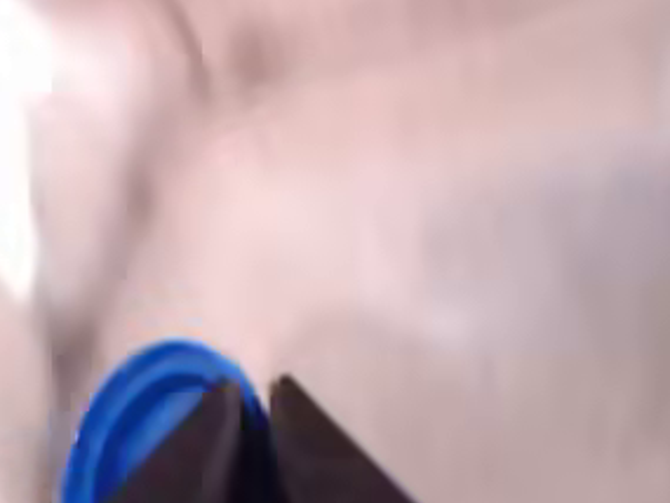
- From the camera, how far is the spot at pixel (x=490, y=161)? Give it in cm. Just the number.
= 20.5
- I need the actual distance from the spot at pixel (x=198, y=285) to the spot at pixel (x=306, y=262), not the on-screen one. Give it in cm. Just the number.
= 2.5
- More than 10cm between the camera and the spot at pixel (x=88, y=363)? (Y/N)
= Y
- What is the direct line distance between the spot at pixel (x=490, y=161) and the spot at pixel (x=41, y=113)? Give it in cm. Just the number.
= 9.3
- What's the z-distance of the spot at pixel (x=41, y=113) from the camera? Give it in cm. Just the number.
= 21.8
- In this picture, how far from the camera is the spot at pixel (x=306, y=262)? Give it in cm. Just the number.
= 21.3
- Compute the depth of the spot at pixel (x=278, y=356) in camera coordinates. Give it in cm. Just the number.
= 21.2
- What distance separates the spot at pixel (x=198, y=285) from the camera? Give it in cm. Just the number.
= 22.1
